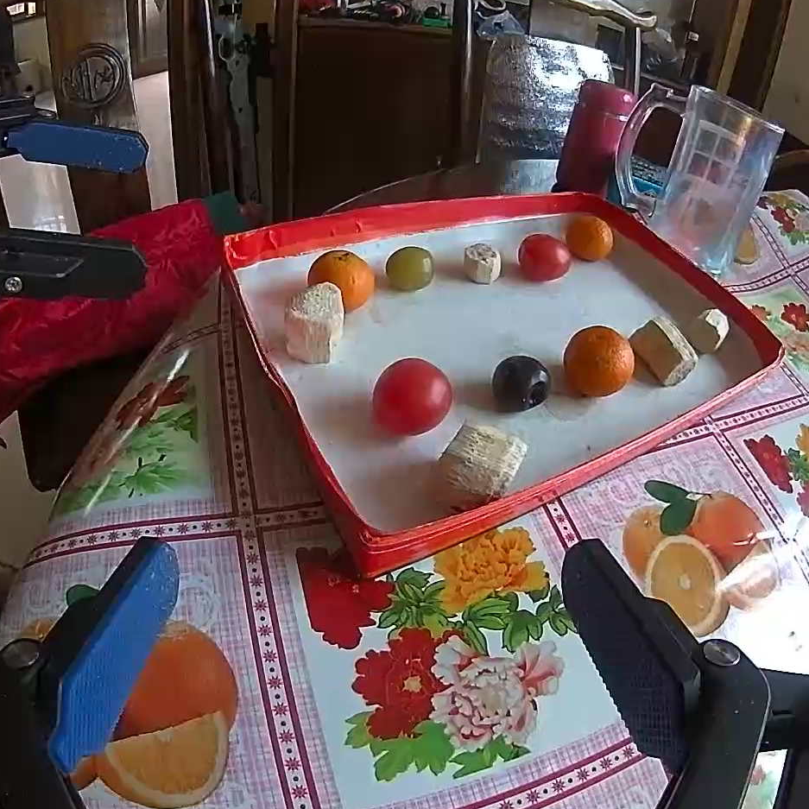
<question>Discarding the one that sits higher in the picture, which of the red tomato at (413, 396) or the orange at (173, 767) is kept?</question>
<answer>the orange</answer>
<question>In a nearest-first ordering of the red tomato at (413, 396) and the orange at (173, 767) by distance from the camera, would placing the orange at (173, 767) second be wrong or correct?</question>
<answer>wrong</answer>
